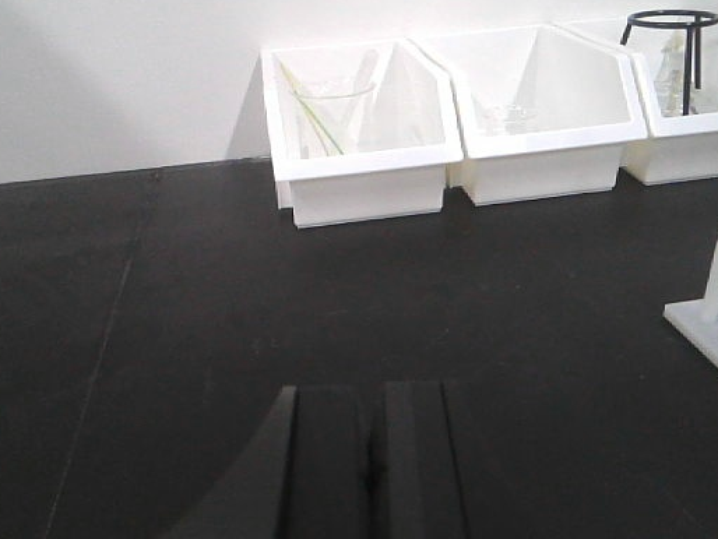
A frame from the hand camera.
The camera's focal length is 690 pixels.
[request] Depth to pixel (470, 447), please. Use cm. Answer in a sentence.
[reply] The depth of pixel (470, 447) is 9 centimeters.
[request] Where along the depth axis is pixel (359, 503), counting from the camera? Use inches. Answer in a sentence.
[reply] From the viewpoint of this photo, pixel (359, 503) is 3 inches away.
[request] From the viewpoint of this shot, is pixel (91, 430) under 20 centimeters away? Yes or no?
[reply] No.
